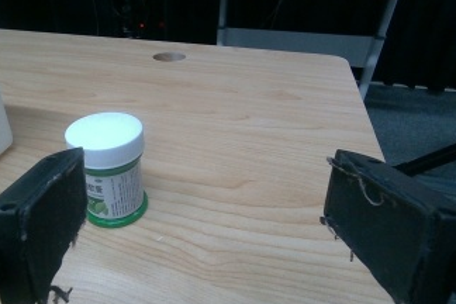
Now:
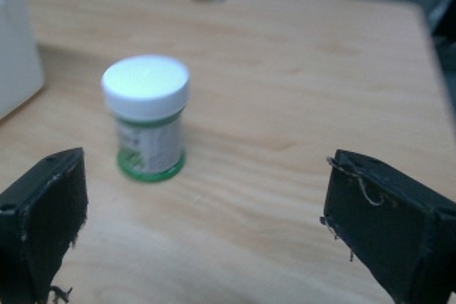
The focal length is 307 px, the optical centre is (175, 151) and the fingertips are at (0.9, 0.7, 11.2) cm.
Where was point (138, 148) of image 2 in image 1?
[100, 196]
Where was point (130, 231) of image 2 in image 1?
[95, 276]
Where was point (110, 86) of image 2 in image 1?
[72, 139]
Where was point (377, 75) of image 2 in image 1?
[317, 117]
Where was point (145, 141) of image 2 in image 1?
[106, 189]
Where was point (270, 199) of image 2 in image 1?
[227, 233]
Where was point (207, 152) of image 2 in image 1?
[167, 196]
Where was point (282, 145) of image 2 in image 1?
[236, 184]
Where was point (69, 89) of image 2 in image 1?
[36, 146]
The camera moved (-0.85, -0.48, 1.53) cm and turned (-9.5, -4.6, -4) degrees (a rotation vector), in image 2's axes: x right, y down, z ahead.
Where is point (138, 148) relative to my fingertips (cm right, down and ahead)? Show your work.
Same point in image 1: (100, 196)
Lens distortion: small
Corrected for the turn = (100, 196) rotated by (9.5, 4.6, 4) degrees = (125, 140)
Parallax in x = 125 - 138 = -13 px
Pixels from centre = 125 - 175 = -50 px
Depth = (focal length * move right - pixels from centre * move ahead) / parallax = (307 * (-0.85) - (-50) * 1.53) / (-13) = (-260.95 - (-76.5)) / (-13) = -184.45 / (-13) = 14.2 cm
Right of the camera = (x - centre x) * depth / focal length = (138 - 175) * 14.2 / 307 = -1.7 cm
Down from the camera = (y - centre y) * depth / focal length = (148 - 151) * 14.2 / 307 = -0.1 cm
From the fingertips = (right, down, depth) - fingertips = (-1.7, -0.1, 14.2) - (0.9, 0.7, 11.2) = (-2.6, -0.8, 3.0) cm
Between the fingers? no
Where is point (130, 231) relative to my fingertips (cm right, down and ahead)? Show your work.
Same point in image 1: (95, 276)
Lens distortion: small
Corrected for the turn = (95, 276) rotated by (9.5, 4.6, 4) degrees = (118, 214)
Parallax in y = 214 - 231 = -17 px
Pixels from centre = 214 - 151 = 63 px
Depth = (focal length * move down - pixels from centre * move ahead) / parallax = (307 * (-0.48) - 63 * 1.53) / (-17) = (-147.36 - 96.39) / (-17) = -243.75 / (-17) = 14.3 cm
Right of the camera = (x - centre x) * depth / focal length = (130 - 175) * 14.3 / 307 = -2.1 cm
Down from the camera = (y - centre y) * depth / focal length = (231 - 151) * 14.3 / 307 = 3.7 cm
From the fingertips = (right, down, depth) - fingertips = (-2.1, 3.7, 14.3) - (0.9, 0.7, 11.2) = (-3.0, 3.0, 3.1) cm
Between the fingers? no
